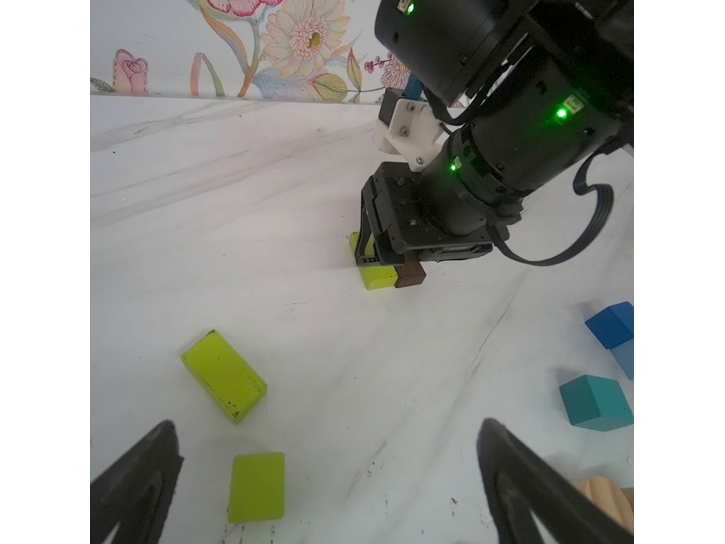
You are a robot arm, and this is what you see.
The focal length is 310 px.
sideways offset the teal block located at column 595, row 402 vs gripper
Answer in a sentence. My estimate is 20.8 centimeters to the right.
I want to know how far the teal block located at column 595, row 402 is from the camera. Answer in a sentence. I'd say 23.6 centimeters.
